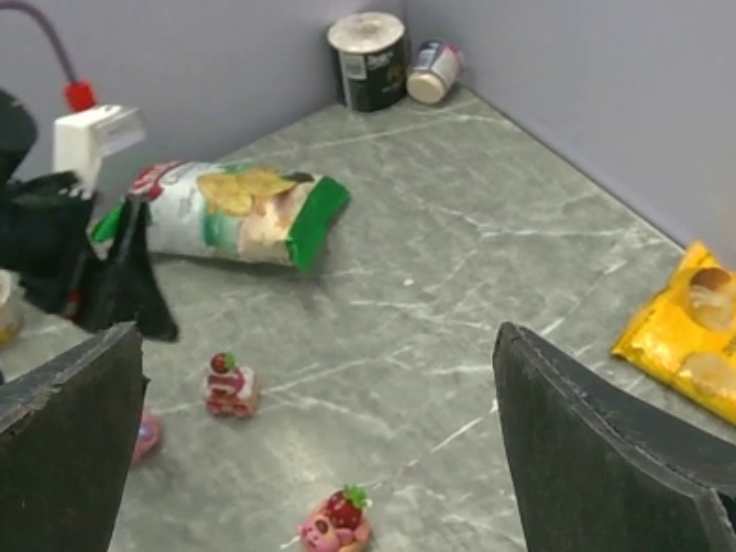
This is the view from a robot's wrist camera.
Point (319, 421) is how far from the camera? A rough figure will do.
roughly 73cm
Point (214, 309) is how far from the camera? A rough figure will do.
roughly 83cm
Point (435, 315) is how far from the camera? A rough figure will do.
roughly 80cm
Point (94, 300) is how far from the camera? A rough figure will do.
roughly 50cm
Point (87, 115) is how far from the camera? A rough figure will do.
roughly 51cm
